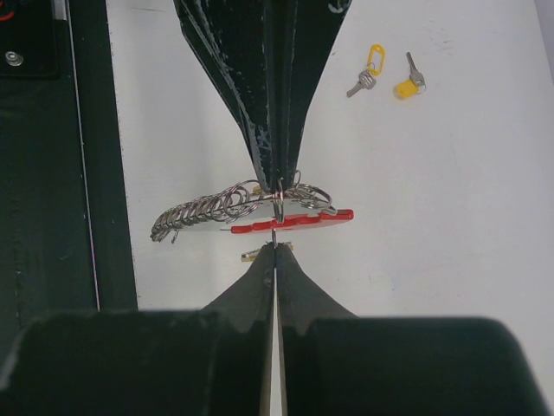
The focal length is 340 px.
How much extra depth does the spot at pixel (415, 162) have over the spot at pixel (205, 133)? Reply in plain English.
Looks like 8.4cm.
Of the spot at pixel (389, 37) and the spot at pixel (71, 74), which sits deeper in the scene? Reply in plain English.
The farther one is the spot at pixel (389, 37).
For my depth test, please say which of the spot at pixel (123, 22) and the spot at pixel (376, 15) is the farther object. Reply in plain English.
That would be the spot at pixel (376, 15).
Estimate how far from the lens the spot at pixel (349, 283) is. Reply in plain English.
41.1cm or so.
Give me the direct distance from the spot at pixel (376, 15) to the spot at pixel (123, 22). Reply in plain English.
Close to 33.8cm.
